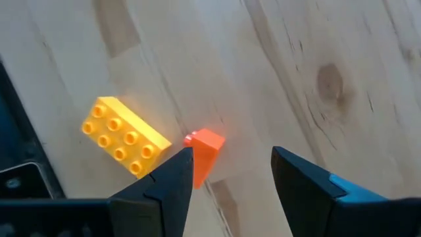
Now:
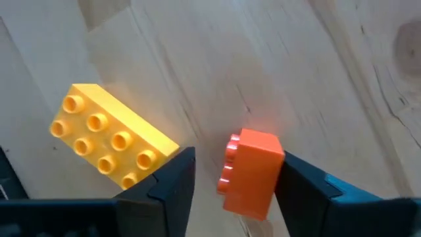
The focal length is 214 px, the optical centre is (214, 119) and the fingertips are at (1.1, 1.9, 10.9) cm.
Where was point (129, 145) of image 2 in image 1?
[136, 141]
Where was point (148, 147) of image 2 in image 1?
[149, 142]
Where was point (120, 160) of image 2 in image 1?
[130, 151]
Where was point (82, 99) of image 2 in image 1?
[105, 108]
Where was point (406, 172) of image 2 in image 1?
[327, 166]
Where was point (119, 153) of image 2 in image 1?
[129, 146]
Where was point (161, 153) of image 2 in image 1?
[158, 147]
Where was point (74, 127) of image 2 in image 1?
[99, 127]
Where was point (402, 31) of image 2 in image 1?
[321, 70]
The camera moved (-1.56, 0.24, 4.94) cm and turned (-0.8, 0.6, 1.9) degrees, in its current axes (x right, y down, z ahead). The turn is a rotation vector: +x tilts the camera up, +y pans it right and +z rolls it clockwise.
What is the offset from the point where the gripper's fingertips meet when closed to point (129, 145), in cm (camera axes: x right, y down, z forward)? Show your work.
Same point in image 1: (136, 141)
Lens distortion: small
Corrected for the turn = (136, 141) rotated by (0.8, -0.6, -1.9) degrees = (134, 141)
Shift in x = 134 - 129 = 5 px, too small to triangulate
Depth by eye: about 10.8 cm
Right of the camera = (x - centre x) * depth / focal length = (129 - 214) * 10.8 / 214 = -4.3 cm
Down from the camera = (y - centre y) * depth / focal length = (145 - 119) * 10.8 / 214 = 1.3 cm
Offset = (right, down, depth) - fingertips = (-4.3, 1.3, 10.8) - (1.1, 1.9, 10.9) = (-5.4, -0.6, -0.1) cm
Between the fingers? no
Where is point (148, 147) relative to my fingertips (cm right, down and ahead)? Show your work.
Same point in image 1: (149, 142)
Lens distortion: small
Corrected for the turn = (149, 142) rotated by (0.8, -0.6, -1.9) degrees = (147, 141)
Shift in y = 141 - 147 = -6 px, too small to triangulate
Depth by eye: about 10.9 cm
Right of the camera = (x - centre x) * depth / focal length = (148 - 214) * 10.9 / 214 = -3.4 cm
Down from the camera = (y - centre y) * depth / focal length = (147 - 119) * 10.9 / 214 = 1.4 cm
Offset = (right, down, depth) - fingertips = (-3.4, 1.4, 10.9) - (1.1, 1.9, 10.9) = (-4.5, -0.5, 0.0) cm
Between the fingers? maybe
